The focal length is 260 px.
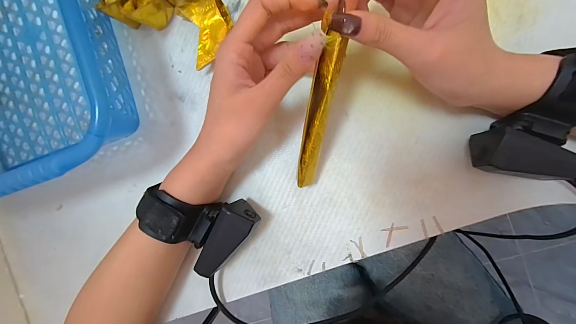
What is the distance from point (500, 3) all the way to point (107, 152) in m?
0.400

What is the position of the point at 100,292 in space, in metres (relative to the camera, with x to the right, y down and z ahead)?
(-0.153, 0.106, 0.213)

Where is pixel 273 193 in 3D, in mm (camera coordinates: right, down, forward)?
(-15, 31, 259)

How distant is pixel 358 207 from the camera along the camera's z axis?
24.6 cm

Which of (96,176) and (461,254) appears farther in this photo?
(461,254)

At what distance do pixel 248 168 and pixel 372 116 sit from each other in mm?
127

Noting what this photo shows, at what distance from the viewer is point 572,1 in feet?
0.717

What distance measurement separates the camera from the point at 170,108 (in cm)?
26.7

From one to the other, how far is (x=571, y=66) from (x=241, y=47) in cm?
21.3

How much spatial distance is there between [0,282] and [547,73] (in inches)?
20.28

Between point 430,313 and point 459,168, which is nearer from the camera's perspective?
point 459,168

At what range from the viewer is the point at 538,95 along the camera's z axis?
177 mm

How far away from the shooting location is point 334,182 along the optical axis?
24.9cm

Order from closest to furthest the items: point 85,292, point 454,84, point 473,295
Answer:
point 454,84, point 85,292, point 473,295

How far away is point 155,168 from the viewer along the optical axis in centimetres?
27.5

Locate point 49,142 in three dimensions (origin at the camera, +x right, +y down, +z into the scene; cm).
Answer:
(-25.7, -2.1, 28.0)

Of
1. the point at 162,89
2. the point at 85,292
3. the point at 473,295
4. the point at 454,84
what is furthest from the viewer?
the point at 473,295

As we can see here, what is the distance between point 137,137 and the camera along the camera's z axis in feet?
0.898

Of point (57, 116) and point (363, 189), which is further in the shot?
point (57, 116)

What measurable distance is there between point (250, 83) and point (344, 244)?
167 millimetres

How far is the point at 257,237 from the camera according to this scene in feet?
0.855

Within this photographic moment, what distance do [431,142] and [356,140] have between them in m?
0.065

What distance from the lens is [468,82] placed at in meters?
0.171
